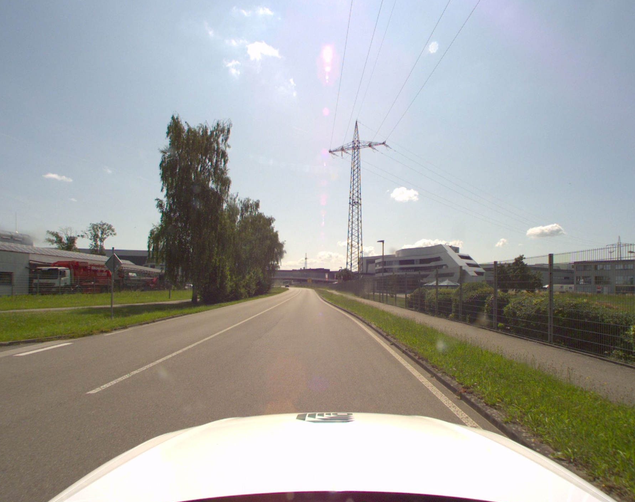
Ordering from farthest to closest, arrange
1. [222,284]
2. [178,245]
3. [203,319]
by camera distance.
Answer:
1. [222,284]
2. [178,245]
3. [203,319]

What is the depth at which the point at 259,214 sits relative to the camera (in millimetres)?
59705

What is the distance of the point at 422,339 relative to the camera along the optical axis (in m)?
7.74

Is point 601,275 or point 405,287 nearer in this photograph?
point 601,275

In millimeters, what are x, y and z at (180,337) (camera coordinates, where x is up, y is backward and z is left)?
(-2598, -10265, 4167)

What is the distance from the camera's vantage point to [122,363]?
6.97 metres

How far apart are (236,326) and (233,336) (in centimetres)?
274

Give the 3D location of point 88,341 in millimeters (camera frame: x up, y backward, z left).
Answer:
(-2585, -9747, 6581)

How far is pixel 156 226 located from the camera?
28693 millimetres

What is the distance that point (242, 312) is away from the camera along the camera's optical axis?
65.9 feet

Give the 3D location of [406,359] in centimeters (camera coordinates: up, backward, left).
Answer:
(-214, -671, -177)

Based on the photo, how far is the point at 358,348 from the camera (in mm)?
7961

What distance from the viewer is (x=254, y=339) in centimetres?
967

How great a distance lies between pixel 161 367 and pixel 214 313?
13.2 m

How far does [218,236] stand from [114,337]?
58.8 ft

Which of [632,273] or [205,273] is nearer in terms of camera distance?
[632,273]

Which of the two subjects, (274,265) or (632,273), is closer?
(632,273)

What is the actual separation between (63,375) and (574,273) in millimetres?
10200

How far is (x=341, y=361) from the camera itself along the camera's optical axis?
666 cm

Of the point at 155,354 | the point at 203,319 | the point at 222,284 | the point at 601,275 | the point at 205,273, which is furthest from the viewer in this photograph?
the point at 222,284

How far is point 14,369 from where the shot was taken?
21.6 ft

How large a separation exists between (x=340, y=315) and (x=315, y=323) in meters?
3.54

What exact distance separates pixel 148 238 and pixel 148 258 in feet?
5.22
